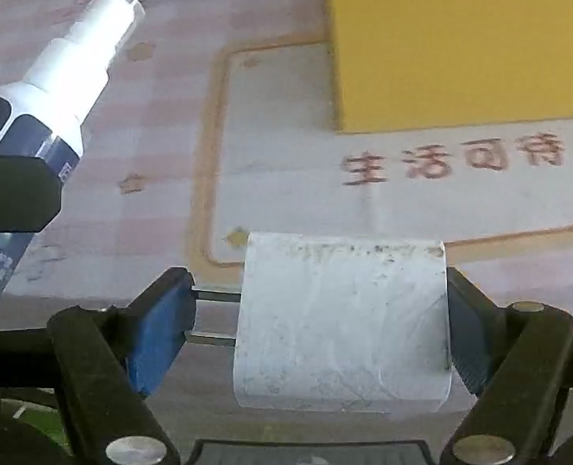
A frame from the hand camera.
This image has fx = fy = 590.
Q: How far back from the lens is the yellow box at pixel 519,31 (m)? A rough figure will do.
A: 0.29 m
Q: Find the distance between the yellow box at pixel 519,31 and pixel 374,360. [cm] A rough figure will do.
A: 24 cm
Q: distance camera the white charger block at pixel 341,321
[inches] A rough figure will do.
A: 5 in
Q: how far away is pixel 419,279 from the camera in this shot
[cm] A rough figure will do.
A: 13 cm
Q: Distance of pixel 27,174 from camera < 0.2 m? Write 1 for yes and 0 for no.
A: 1
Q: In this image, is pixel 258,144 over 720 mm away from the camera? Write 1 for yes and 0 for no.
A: 0
